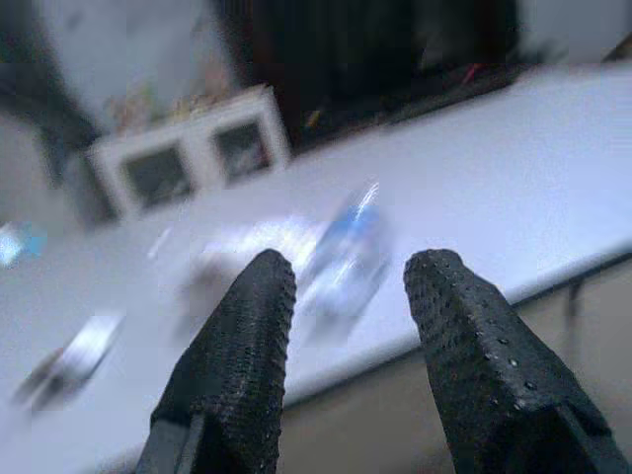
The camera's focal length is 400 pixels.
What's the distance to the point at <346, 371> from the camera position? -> 205 mm.
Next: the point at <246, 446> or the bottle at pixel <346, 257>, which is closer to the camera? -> The point at <246, 446>.
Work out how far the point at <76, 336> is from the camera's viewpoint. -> 299 mm.
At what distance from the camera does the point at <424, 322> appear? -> 90 mm.
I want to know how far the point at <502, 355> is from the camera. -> 62 mm.
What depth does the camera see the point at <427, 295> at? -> 90 mm.
